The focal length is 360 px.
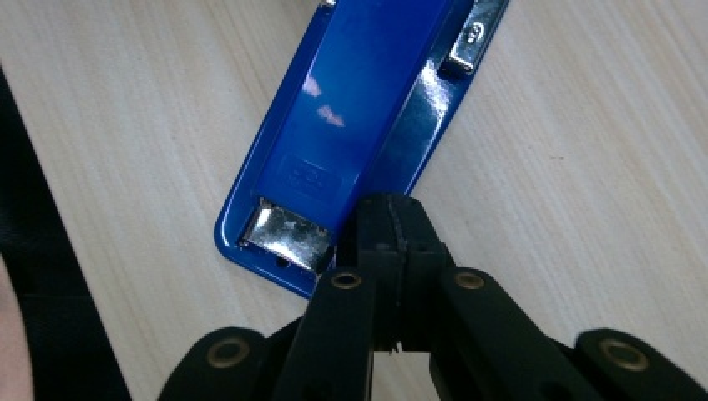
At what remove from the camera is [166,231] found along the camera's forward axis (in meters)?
0.121

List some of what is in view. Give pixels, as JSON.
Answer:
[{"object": "shiny metal plate", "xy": [284, 233]}]

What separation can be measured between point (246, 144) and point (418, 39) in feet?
0.244

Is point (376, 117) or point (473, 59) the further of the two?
point (473, 59)

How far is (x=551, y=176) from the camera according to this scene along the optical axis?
126 mm

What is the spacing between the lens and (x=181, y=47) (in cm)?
12.9

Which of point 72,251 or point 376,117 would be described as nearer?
point 376,117

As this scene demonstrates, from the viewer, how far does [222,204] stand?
12.3 centimetres

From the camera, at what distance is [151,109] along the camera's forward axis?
12.6 cm

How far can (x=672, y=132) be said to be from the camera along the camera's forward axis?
0.128m

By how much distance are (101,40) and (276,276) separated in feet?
0.345

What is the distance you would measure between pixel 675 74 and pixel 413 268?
0.135 meters

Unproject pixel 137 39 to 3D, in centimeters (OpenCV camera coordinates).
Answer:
(-7.7, -5.8, 12.9)

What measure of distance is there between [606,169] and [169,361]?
162mm

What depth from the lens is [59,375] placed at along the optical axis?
0.404ft

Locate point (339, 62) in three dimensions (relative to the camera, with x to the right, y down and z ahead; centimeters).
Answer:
(-0.3, -2.7, 7.2)

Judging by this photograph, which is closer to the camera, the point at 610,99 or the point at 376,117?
the point at 376,117

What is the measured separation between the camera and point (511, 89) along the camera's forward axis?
12.9 cm
